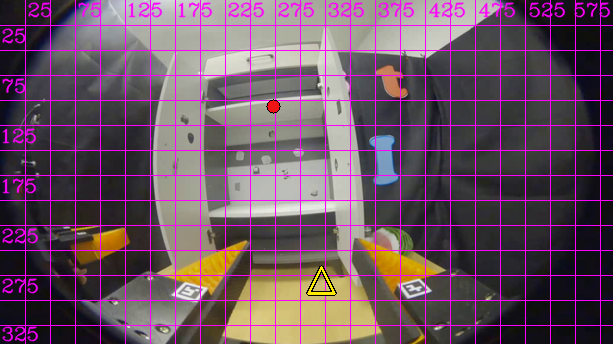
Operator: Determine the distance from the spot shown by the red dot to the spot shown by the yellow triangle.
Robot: 331 mm.
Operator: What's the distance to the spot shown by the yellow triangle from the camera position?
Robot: 259 mm.
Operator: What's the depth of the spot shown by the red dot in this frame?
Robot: 293 mm.
